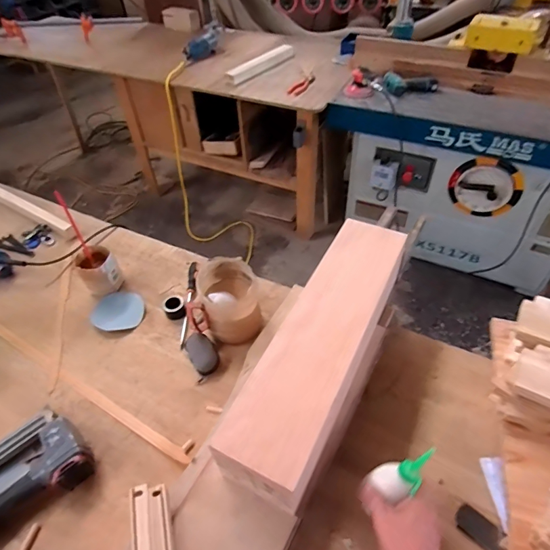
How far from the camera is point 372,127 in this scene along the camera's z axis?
151.9 cm

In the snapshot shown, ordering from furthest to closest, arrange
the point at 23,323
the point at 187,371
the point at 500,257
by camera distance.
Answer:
1. the point at 500,257
2. the point at 23,323
3. the point at 187,371

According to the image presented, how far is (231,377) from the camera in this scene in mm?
757

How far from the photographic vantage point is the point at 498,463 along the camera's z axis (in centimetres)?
61.9

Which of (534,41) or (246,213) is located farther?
(246,213)

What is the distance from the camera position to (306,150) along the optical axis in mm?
1701

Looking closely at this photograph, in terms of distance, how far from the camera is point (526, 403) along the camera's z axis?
60.6 centimetres

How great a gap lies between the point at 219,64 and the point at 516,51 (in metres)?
1.215

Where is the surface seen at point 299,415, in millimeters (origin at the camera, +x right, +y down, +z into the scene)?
(31, 182, 513)

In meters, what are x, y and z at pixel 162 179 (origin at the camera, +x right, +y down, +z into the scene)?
(-0.684, -0.577, 2.404)

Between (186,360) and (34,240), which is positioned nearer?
(186,360)

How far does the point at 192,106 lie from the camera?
1.863 meters

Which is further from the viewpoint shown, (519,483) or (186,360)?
(186,360)

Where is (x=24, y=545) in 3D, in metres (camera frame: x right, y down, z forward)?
(-0.368, 0.397, 0.581)

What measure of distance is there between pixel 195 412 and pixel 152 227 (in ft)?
4.981

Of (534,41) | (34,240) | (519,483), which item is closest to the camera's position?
(519,483)

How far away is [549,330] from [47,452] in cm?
82.0

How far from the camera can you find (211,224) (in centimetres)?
213.8

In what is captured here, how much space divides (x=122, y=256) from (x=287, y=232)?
3.893 feet

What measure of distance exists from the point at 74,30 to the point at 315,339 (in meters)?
2.273

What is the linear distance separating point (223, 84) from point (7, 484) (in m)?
1.561

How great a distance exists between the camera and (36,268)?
3.075 feet

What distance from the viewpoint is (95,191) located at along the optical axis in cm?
229.8
